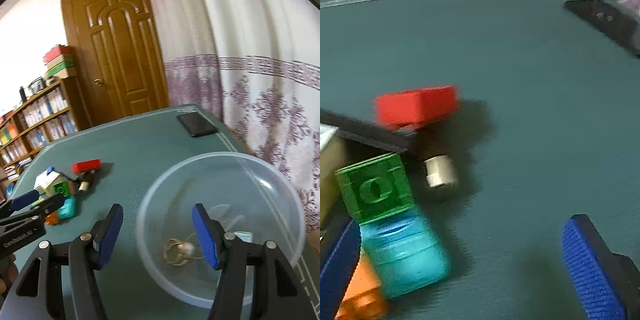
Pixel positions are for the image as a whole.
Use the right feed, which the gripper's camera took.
- the red block at 415,106 span across: 26 mm
- Distance (the teal case at 406,255, the black phone at 617,27): 395 mm
- depth to the red block at 415,106: 227 mm
